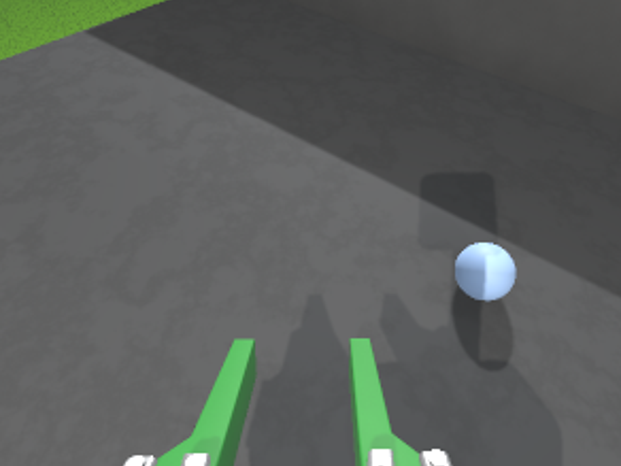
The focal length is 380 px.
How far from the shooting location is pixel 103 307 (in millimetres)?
266

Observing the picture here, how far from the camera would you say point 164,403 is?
0.229 metres

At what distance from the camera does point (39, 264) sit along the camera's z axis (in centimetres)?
28.7

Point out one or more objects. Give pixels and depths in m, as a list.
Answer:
- ball (485, 271): 0.237 m

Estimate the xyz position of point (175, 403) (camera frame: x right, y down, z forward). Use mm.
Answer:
(-74, 96, 229)

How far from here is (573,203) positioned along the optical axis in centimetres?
32.0

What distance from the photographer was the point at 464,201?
1.055 feet

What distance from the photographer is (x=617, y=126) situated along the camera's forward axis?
0.388 m

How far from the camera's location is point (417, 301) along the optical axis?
265mm

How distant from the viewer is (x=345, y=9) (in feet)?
1.769
